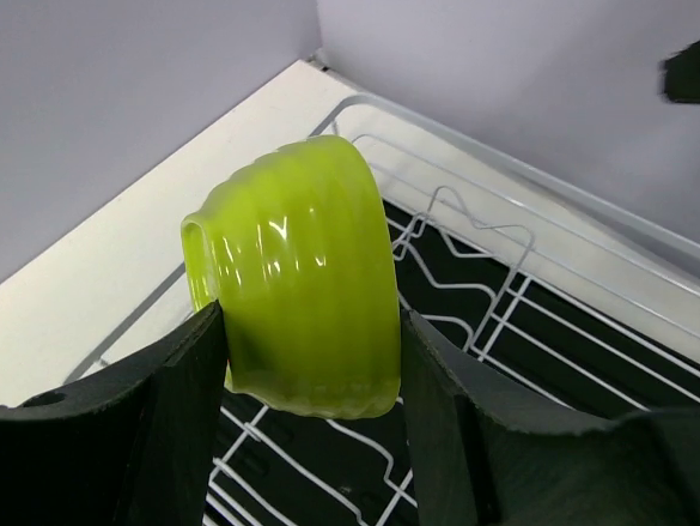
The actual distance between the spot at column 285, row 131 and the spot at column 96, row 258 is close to 9.9 inches.
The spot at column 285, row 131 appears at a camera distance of 21.7 inches.
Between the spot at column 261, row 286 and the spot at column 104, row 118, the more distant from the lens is the spot at column 104, row 118.
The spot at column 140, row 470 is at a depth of 3.0 inches.
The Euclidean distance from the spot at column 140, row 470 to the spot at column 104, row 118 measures 18.2 inches.
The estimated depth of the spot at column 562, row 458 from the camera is 1.8 inches.
